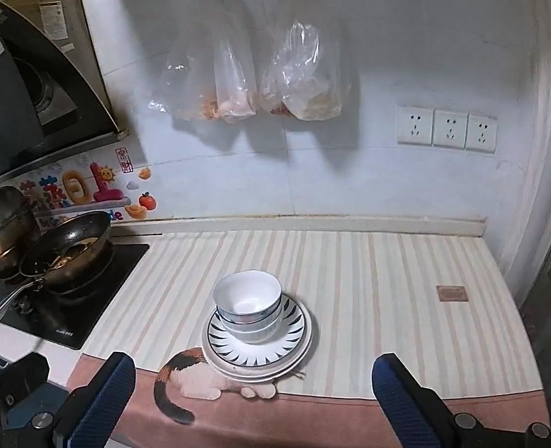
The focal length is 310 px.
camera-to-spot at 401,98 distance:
606 mm
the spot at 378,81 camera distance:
595 mm
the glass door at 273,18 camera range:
no glass door in this image
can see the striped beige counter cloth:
yes
